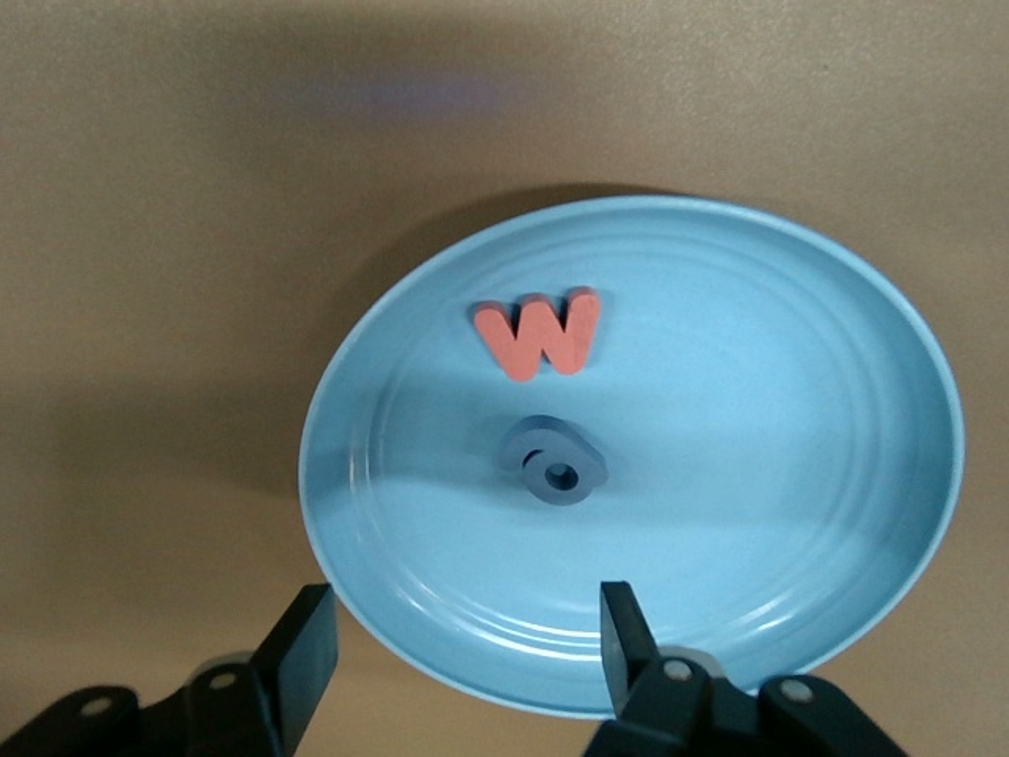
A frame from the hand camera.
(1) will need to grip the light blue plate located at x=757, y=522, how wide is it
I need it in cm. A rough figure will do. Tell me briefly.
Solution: Approximately 19 cm.
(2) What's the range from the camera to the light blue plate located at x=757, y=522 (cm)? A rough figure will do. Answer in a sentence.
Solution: That's 21 cm.
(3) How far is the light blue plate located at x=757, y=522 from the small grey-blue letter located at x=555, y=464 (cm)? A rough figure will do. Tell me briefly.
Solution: Close to 8 cm.
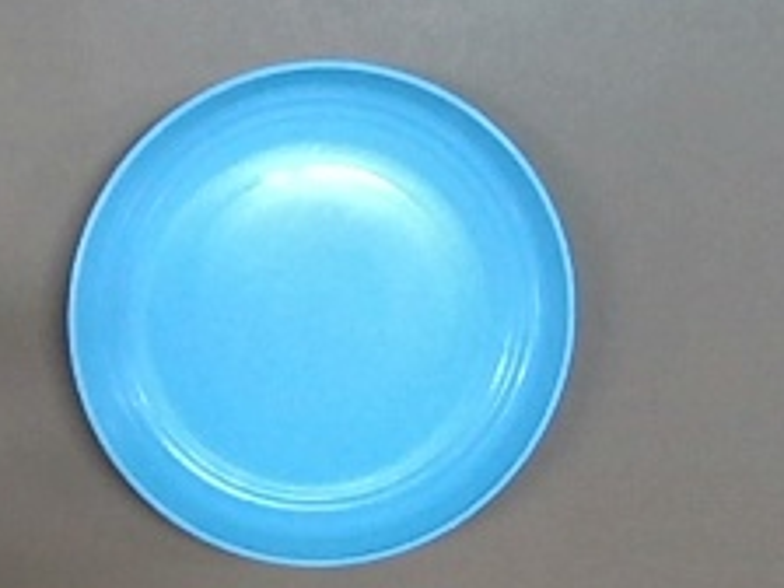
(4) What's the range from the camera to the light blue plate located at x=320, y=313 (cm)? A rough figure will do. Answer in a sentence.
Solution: That's 55 cm.
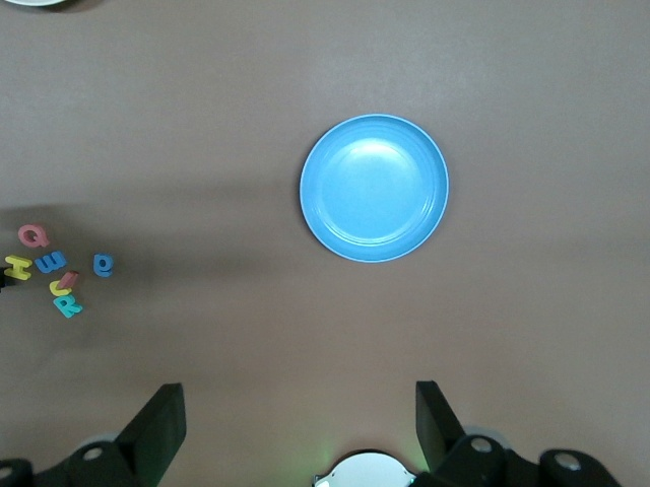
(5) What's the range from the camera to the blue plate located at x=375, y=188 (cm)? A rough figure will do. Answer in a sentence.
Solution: That's 54 cm.
